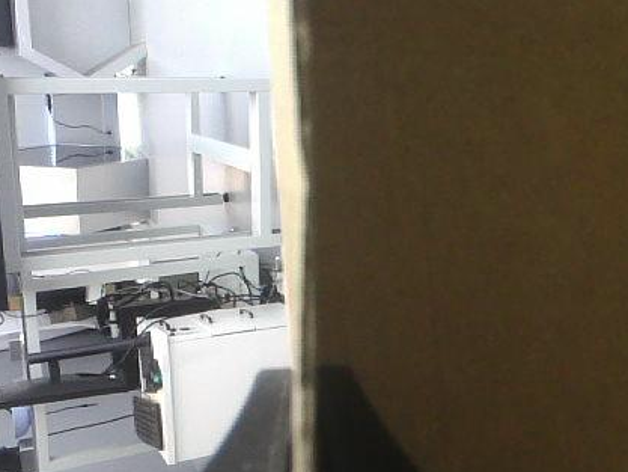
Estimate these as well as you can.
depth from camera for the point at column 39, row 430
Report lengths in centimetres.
approx. 258.1 cm

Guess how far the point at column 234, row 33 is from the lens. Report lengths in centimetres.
approx. 304.5 cm

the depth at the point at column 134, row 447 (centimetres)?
approx. 283.2 cm

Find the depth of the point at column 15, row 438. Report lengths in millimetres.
approx. 2619 mm

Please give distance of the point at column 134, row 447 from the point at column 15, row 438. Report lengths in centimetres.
approx. 43.3 cm

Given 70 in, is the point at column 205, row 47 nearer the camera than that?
no

